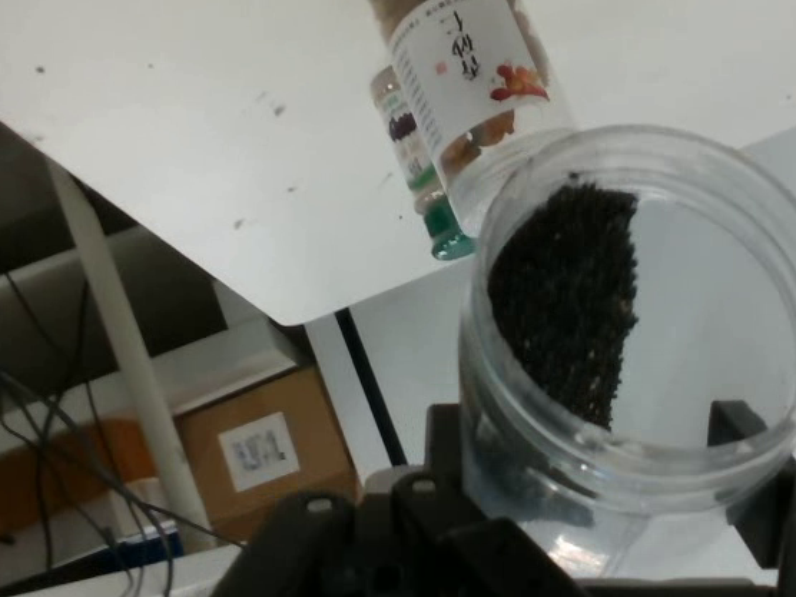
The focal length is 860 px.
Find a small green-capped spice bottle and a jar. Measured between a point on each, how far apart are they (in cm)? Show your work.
Small green-capped spice bottle: pixel (431, 202), depth ≈ 44.8 cm
Jar: pixel (468, 59), depth ≈ 35.3 cm
Gap across the image ≈ 4.7 cm
Depth gap = 44.8 − 35.3 = 9.5 cm
Distance = √(gap across the image² + depth gap²) = √(4.7² + 9.5²) = 10.6 cm
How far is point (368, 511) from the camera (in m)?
0.147
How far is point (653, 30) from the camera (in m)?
0.536
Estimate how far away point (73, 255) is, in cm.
123.3
